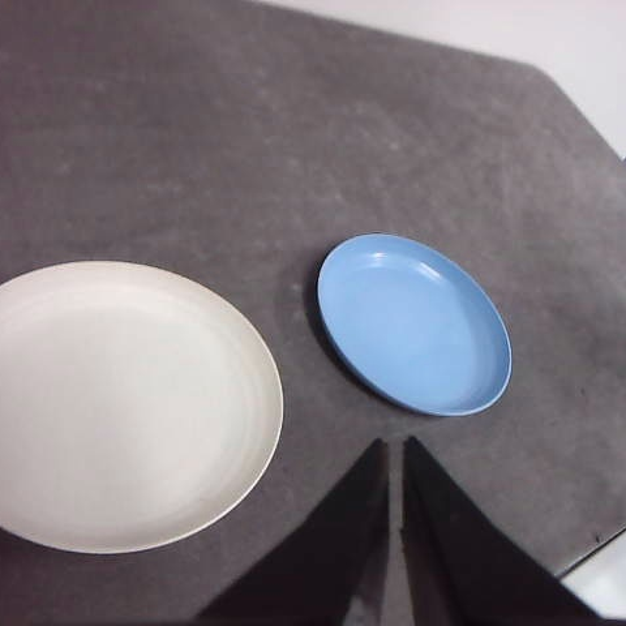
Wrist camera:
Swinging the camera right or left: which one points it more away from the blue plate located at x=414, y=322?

left

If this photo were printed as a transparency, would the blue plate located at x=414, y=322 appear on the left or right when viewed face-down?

left

